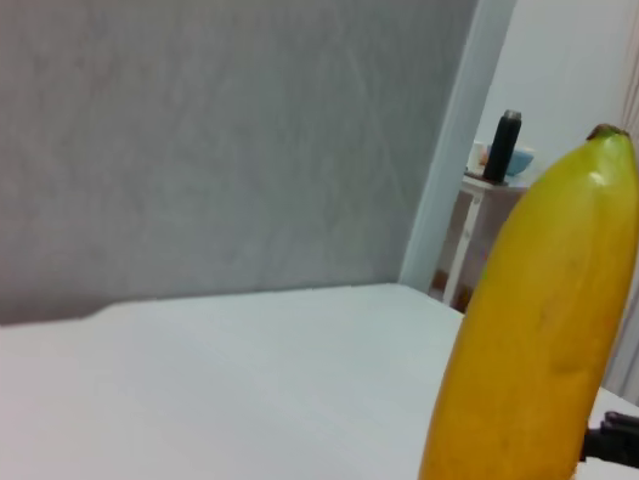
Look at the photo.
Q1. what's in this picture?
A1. a big yellow fruit that looks like a banana or papaya is close to the camera, in front of a white surface and a grey panel.

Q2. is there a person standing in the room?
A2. no, nobody is in view.

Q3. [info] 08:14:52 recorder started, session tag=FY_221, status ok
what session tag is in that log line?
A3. the session tag is FY_221.

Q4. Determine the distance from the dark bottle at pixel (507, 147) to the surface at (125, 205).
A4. ~1924 millimeters

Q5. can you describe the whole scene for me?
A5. a yellow-orange fruit fills the right side up close, over a plain white surface with a grey panel behind it. further back on the right there's a small stand with a dark bottle-like object and some bowl-like or cup-like items on it. a bit of something black pokes in at the lower right edge.

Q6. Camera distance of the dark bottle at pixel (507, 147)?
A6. 2373 millimeters, roughly.

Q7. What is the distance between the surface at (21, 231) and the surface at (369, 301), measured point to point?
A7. About 390 millimeters.

